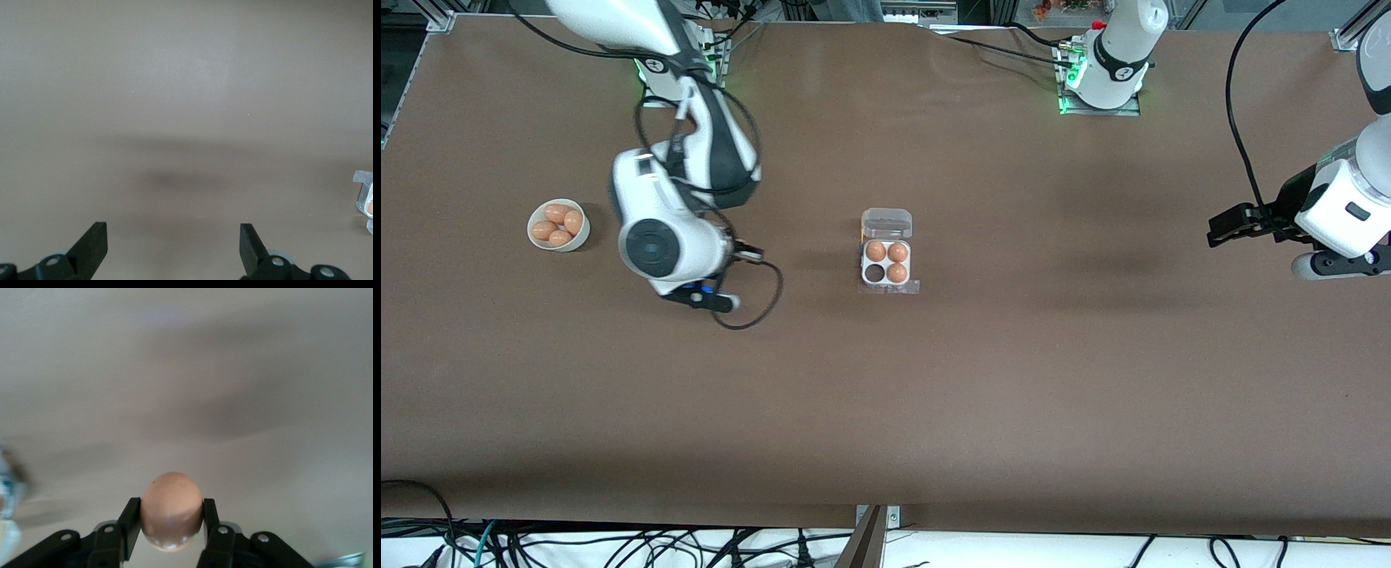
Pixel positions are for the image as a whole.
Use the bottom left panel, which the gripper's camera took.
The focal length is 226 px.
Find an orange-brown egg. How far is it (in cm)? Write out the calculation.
Pixel: (172, 510)
Endpoints: (170, 551), (172, 472)
Size in the image = √((172 - 170)² + (551 - 472)²) = 79 px
Actual size ≈ 5.0 cm
Depth = focal length · actual size / size in the image = 226 · 5.0 / 79 = 14.3 cm
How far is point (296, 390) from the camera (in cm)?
28.5
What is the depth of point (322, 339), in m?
0.259
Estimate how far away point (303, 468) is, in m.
0.348
